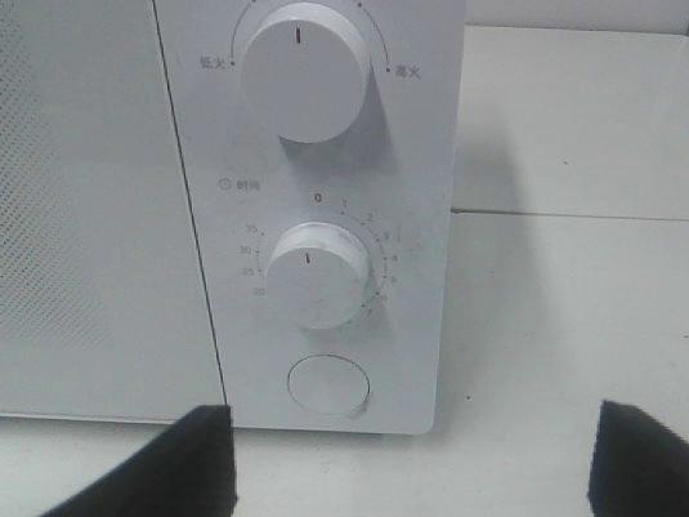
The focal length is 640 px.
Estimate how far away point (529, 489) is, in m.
0.294
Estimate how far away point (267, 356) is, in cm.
26.9
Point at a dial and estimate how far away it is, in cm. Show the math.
Pixel: (307, 65)
Opposite edges: (243, 57), (365, 87)
Size in the image = √((365 - 243)² + (87 - 57)²) = 126 px
Actual size ≈ 3.6 cm
Depth = focal length × actual size / size in the image = 640 × 3.6 / 126 = 18.3 cm
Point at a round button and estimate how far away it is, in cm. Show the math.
Pixel: (330, 386)
Opposite edges: (289, 385), (368, 385)
Size in the image = 368 - 289 = 79 px
Actual size ≈ 3.4 cm
Depth = focal length × actual size / size in the image = 640 × 3.4 / 79 = 27.5 cm
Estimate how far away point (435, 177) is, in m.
0.221
